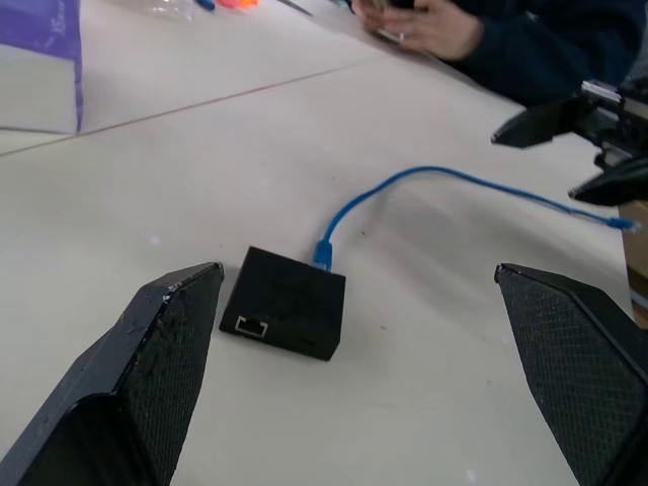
the surface at (137, 400) vs the surface at (415, 45) closest ... surface at (137, 400)
which farther the surface at (611, 302) vs the surface at (584, 105) ... surface at (584, 105)
straight-line distance the surface at (253, 96) to the surface at (310, 190) (mm) ... 131
